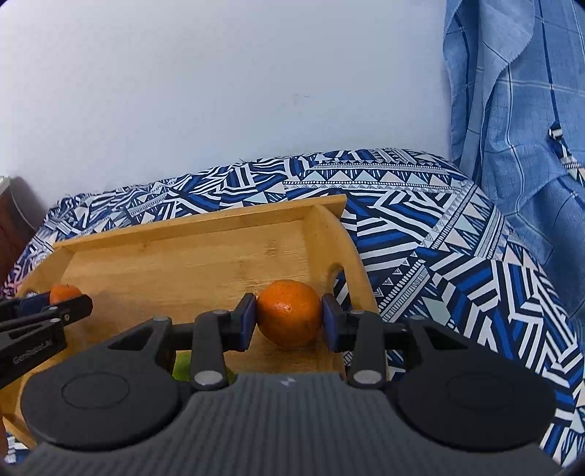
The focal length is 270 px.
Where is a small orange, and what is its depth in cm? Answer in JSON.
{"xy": [287, 306], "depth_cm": 12.4}
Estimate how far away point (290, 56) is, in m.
0.337
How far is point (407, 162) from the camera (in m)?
0.364
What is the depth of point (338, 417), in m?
0.044
